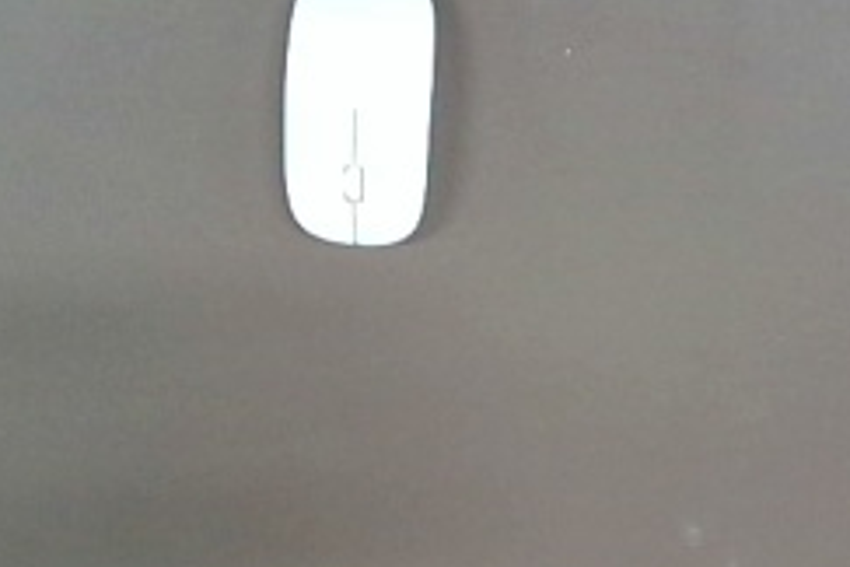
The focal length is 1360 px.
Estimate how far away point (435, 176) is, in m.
0.562
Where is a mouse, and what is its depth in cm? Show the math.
Location: (365, 29)
Endpoints: (283, 100), (433, 109)
Span in pixels = sqrt((433 - 283)**2 + (109 - 100)**2) = 150 px
Actual span ~ 6.0 cm
Distance from the camera = focal length * actual span / span in pixels = 1360 * 6.0 / 150 = 54.4 cm
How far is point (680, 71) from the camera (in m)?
0.556
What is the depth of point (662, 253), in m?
0.570
